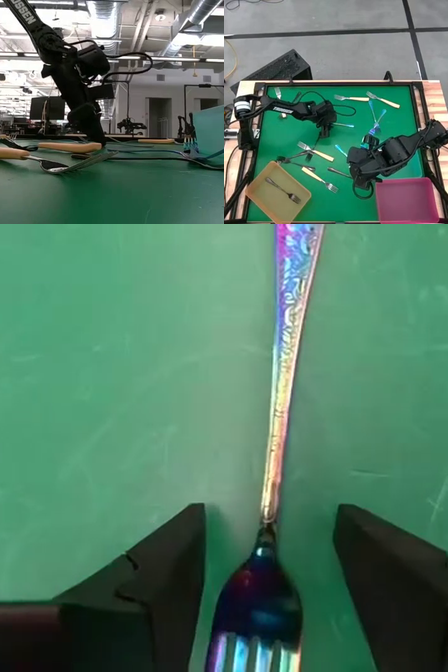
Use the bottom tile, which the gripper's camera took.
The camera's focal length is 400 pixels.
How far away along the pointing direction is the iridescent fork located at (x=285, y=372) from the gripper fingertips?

Roughly 0.9 centimetres.

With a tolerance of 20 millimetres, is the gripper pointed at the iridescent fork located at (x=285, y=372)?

No

